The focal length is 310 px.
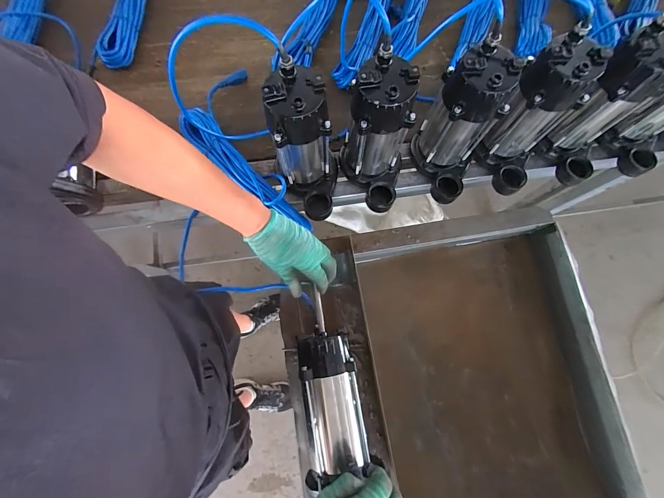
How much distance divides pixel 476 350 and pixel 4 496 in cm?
77.6

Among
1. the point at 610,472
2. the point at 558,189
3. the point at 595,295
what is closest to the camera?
the point at 610,472

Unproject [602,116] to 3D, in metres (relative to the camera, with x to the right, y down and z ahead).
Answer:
(0.478, -0.234, 0.546)

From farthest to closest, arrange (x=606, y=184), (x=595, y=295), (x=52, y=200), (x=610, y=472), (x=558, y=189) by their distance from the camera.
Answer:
1. (x=595, y=295)
2. (x=558, y=189)
3. (x=606, y=184)
4. (x=610, y=472)
5. (x=52, y=200)

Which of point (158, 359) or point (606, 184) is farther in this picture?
point (606, 184)

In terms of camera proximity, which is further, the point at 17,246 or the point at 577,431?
the point at 577,431

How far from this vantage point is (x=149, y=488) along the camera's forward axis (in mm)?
272

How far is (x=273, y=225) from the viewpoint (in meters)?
0.471

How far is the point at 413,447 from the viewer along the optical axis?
67.6cm

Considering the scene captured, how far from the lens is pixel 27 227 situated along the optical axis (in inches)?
8.33

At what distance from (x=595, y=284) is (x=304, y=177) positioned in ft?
5.282

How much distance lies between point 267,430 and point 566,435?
106.5 centimetres

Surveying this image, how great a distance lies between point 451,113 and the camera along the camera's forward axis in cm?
47.6

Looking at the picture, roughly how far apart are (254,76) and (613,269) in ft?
5.698

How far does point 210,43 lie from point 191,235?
815 millimetres

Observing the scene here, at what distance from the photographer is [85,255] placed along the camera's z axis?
0.253 meters

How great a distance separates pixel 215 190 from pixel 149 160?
0.271ft

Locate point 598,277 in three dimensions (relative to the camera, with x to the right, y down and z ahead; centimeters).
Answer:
(127.3, 13.6, 147.4)

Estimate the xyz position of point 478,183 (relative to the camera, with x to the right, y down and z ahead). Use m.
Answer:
(0.324, -0.145, 0.682)

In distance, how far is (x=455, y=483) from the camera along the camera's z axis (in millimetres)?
615

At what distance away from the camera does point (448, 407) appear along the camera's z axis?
708 millimetres

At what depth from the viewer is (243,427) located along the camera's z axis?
684mm
